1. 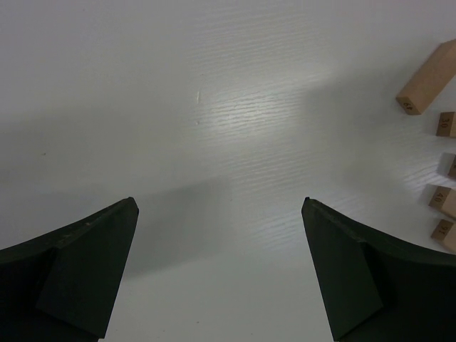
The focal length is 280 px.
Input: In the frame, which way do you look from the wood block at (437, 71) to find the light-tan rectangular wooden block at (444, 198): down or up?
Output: down
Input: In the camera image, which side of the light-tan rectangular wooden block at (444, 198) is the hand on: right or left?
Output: left
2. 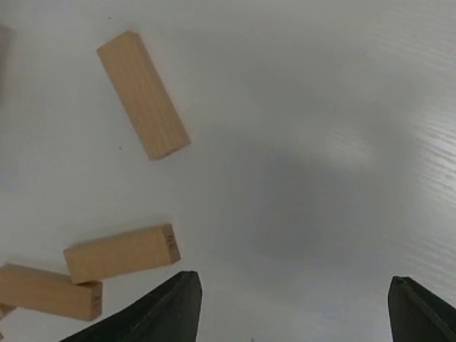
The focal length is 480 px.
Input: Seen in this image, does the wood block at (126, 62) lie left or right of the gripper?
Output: left
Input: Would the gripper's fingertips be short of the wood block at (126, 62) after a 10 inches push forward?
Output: No.
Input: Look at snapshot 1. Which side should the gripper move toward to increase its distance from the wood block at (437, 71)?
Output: left
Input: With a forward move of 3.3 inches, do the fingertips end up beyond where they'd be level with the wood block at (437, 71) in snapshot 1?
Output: No.
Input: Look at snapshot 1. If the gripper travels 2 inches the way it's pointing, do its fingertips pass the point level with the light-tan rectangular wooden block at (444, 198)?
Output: No.
